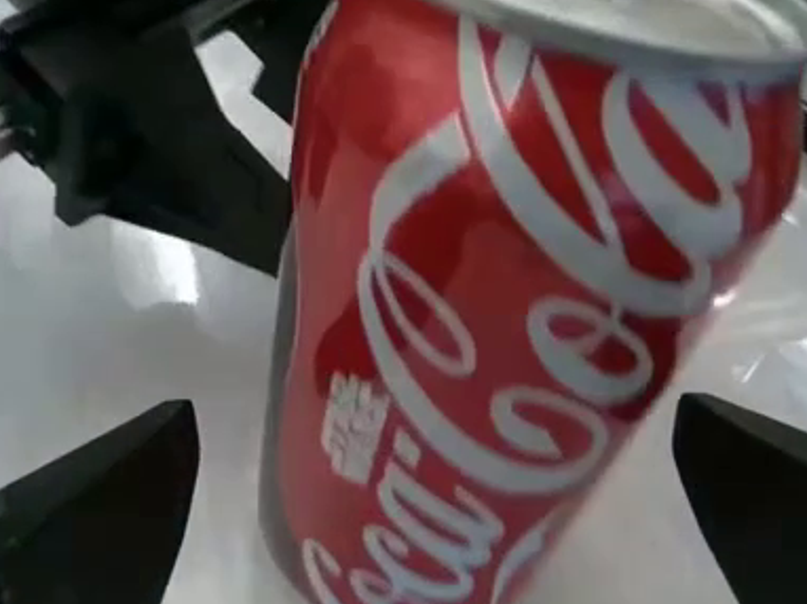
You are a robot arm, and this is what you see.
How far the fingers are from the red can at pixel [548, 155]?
My estimate: 5.3 centimeters.
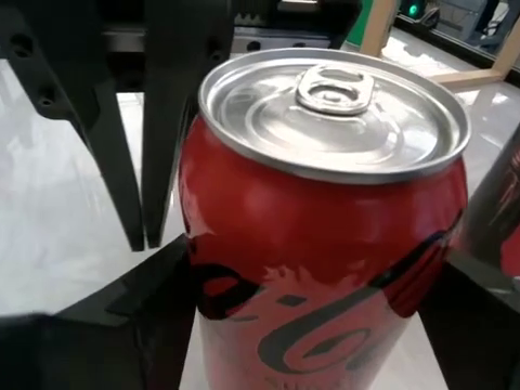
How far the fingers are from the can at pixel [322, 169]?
My estimate: 5.3 centimeters.
